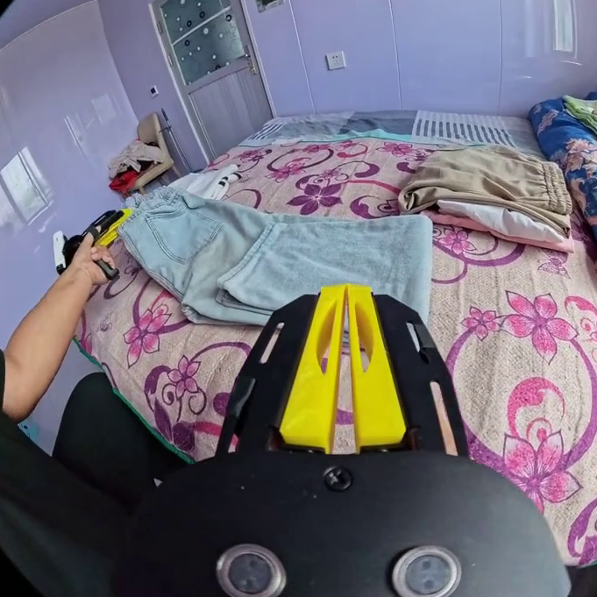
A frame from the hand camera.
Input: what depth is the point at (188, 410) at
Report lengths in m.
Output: 0.358
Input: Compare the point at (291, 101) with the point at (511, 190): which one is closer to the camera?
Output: point at (511, 190)
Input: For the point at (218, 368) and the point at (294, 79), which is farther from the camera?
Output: point at (294, 79)
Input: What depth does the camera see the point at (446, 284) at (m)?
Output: 0.359
